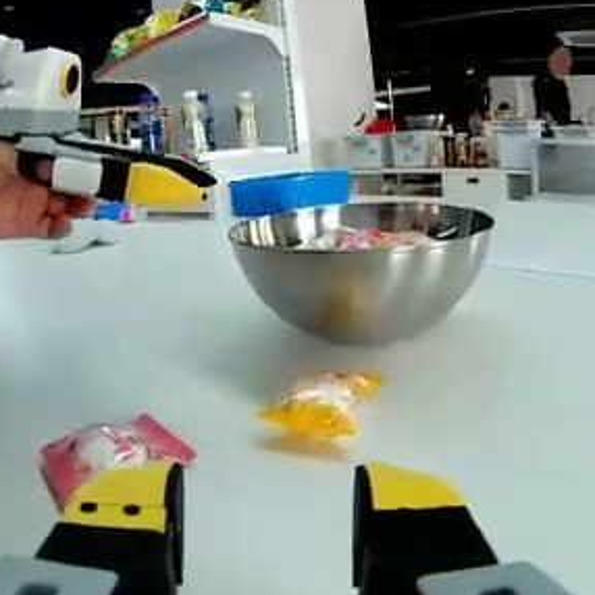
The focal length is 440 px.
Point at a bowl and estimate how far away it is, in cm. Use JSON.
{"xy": [346, 296], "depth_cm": 25.4}
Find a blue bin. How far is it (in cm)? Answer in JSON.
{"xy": [281, 192], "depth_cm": 99.3}
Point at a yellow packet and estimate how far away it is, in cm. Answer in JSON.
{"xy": [319, 400], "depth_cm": 22.2}
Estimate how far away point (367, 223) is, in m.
0.41
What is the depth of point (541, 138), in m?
1.93
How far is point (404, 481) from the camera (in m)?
0.09
